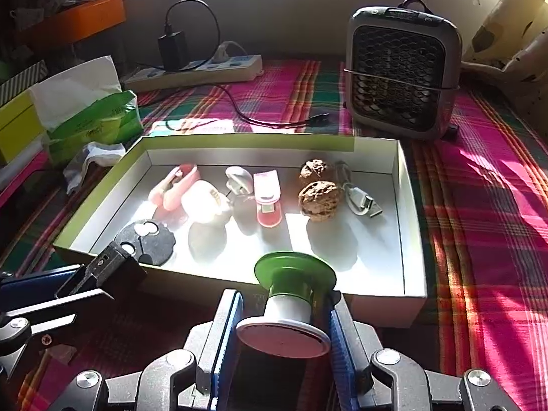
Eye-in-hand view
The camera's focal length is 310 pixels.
The straight-line distance between the green flange seen at (282, 273) and the pink clip seen at (265, 182) is 121 mm.
Tip to tip, the green flange measures about 31 mm.
The true width of the green flange is 15 mm.
